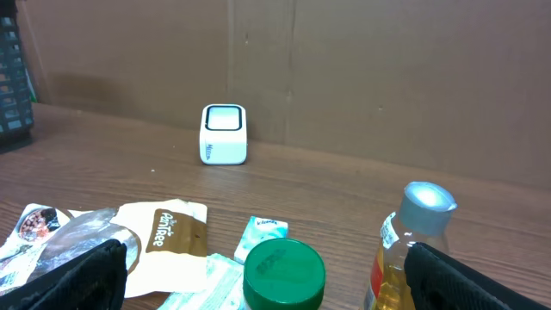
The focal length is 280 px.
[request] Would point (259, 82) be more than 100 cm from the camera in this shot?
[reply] no
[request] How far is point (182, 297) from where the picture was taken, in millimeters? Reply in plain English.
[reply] The depth of point (182, 297) is 255 mm.
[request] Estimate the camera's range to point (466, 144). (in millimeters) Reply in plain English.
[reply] In this image, the depth of point (466, 144) is roughly 533 mm.
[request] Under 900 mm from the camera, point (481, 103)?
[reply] yes
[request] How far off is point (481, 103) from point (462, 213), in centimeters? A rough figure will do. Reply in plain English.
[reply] The 3D distance between point (462, 213) and point (481, 103) comes to 21 cm.
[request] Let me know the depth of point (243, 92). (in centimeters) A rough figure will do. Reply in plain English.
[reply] The depth of point (243, 92) is 64 cm.
